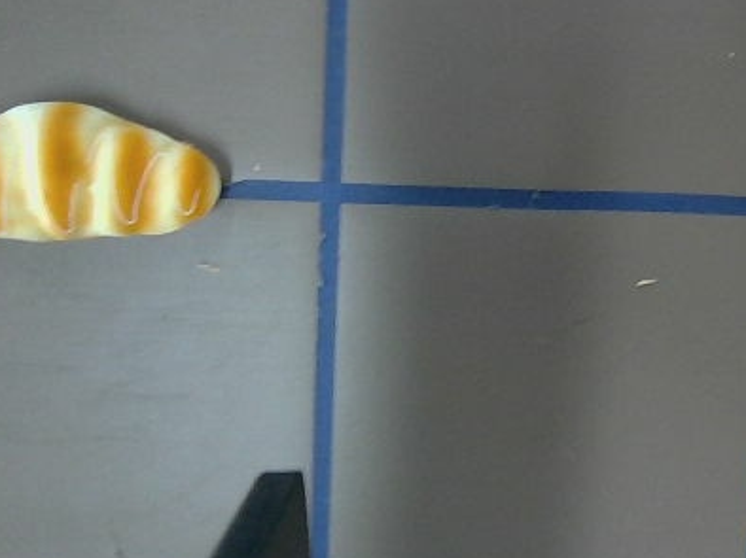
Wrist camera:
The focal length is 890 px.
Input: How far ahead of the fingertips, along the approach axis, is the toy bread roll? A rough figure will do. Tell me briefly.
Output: Around 0.23m forward.
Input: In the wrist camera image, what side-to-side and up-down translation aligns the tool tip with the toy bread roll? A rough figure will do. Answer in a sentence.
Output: You'd go 0.21m left and 0.04m up.
